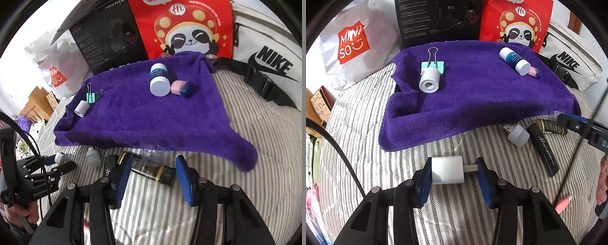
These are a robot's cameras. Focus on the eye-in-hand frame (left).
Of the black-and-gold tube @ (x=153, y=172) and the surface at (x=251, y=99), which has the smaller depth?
black-and-gold tube @ (x=153, y=172)
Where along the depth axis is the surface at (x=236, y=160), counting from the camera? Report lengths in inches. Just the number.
4.2
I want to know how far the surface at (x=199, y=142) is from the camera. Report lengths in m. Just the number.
0.118
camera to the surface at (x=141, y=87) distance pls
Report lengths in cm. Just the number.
24.0
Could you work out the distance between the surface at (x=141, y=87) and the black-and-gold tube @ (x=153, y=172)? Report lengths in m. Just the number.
0.180
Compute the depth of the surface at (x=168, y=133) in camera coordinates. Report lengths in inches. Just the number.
4.9
